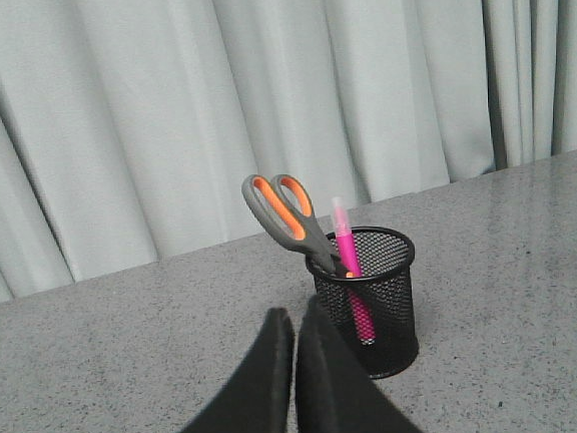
<question>Tell me the distance between the camera and the spot at pixel (x=84, y=230).
[A] 980mm
[B] 390mm
[C] 619mm
[D] 246mm</question>
<answer>[C] 619mm</answer>
<question>Please determine whether the spot at pixel (x=340, y=284) is closer to the camera than the spot at pixel (x=130, y=115).
[A] Yes
[B] No</question>
<answer>[A] Yes</answer>
<question>Need to know if the spot at pixel (x=2, y=350) is further from the camera than the spot at pixel (x=158, y=182).
[A] No
[B] Yes</question>
<answer>[A] No</answer>
<question>Along the viewing direction, how far away is the spot at pixel (x=79, y=304)?
[A] 1198mm
[B] 145mm
[C] 592mm
[D] 293mm</question>
<answer>[C] 592mm</answer>
<question>How distant is the spot at pixel (x=158, y=182) from the spot at pixel (x=130, y=115)?
[A] 93mm
[B] 187mm</question>
<answer>[A] 93mm</answer>
<question>Let me know the depth of the spot at pixel (x=144, y=35).
[A] 580mm
[B] 332mm</question>
<answer>[A] 580mm</answer>
<question>The spot at pixel (x=2, y=350) from the spot at pixel (x=340, y=284), distance?
[A] 380mm
[B] 1515mm
[C] 3024mm
[D] 759mm</question>
<answer>[A] 380mm</answer>
